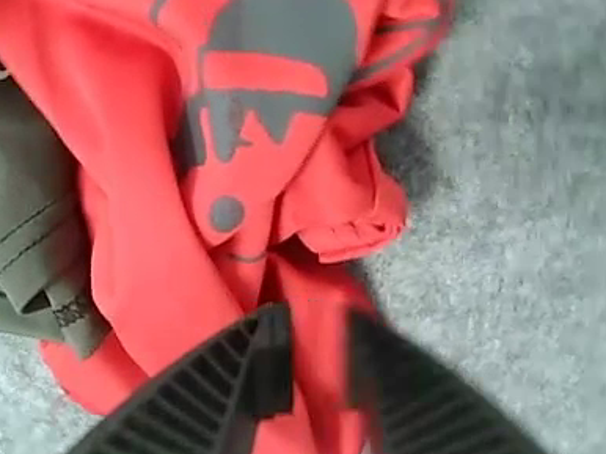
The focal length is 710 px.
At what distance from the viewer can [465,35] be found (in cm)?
22.2

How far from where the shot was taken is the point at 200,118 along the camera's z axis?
181 millimetres

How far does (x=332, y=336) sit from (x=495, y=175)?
7.3 centimetres

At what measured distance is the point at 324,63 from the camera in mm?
172

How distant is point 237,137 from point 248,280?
44mm

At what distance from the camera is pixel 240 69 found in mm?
172

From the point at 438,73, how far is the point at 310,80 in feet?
0.226

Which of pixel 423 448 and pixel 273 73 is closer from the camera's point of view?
pixel 423 448

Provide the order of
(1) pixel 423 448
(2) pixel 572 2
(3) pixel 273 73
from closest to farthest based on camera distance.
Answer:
(1) pixel 423 448 < (3) pixel 273 73 < (2) pixel 572 2

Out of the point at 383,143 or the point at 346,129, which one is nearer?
the point at 346,129

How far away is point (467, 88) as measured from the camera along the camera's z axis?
224 mm

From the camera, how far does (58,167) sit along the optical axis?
220 millimetres

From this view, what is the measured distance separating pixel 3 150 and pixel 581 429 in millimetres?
197

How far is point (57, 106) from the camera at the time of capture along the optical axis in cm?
20.4

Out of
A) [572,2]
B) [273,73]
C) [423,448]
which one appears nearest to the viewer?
[423,448]

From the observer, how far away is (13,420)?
280mm

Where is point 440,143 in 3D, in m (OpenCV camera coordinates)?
(0.045, -0.027, 0.227)

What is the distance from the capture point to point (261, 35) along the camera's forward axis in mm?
172

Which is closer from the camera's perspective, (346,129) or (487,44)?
(346,129)

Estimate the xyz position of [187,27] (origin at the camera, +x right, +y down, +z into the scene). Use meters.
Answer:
(-0.028, -0.049, 0.174)

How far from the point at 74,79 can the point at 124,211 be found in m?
0.044

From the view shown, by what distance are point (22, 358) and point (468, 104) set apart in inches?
7.46

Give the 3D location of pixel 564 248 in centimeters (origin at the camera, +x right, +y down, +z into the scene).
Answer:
(8.3, 0.7, 22.1)
